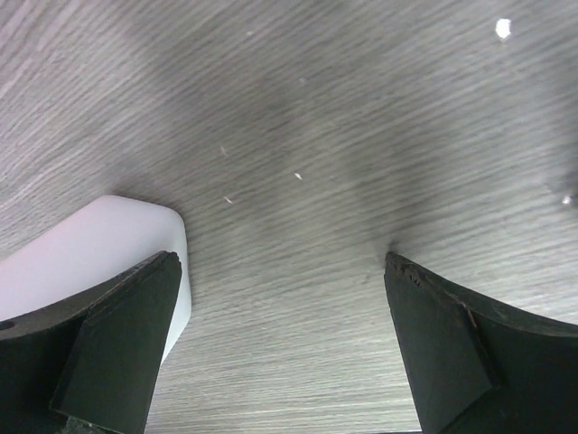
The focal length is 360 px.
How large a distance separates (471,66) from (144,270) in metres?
0.122

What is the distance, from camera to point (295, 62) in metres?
0.120

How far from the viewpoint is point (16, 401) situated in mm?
61

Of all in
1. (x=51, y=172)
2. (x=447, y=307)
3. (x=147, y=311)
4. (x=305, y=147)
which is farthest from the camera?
(x=51, y=172)

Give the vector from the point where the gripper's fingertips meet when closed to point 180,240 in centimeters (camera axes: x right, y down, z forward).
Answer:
(-4.8, -0.8, 1.8)

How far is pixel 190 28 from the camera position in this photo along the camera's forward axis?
12.2cm

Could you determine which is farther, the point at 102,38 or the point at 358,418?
the point at 358,418

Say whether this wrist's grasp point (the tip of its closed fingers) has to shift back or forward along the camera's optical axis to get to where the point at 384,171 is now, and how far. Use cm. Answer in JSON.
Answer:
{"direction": "back", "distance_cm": 1.8}

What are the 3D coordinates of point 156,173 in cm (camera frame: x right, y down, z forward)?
(-5.9, -2.0, 15.8)

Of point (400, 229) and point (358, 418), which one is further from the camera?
point (358, 418)

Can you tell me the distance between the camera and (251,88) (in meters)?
0.128

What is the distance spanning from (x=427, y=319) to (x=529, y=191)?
60 millimetres

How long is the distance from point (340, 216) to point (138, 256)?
85 mm

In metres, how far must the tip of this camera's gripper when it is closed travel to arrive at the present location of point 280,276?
0.023

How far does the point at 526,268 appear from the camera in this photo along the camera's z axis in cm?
13.7

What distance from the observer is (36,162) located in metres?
0.173

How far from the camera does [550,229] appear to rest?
127 millimetres

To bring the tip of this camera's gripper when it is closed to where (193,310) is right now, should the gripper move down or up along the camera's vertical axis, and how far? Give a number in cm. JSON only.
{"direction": "down", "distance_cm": 3.4}

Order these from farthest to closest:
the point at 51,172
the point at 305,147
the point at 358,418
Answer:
the point at 358,418 > the point at 51,172 > the point at 305,147

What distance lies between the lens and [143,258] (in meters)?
0.149

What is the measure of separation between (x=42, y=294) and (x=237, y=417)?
179 millimetres

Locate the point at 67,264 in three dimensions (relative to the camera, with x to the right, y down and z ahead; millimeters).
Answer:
(-82, 17, 130)

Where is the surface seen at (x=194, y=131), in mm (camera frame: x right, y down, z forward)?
(-38, -35, 142)

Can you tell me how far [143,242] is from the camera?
15.0cm

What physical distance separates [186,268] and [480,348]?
139mm

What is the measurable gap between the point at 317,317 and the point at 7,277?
0.129m
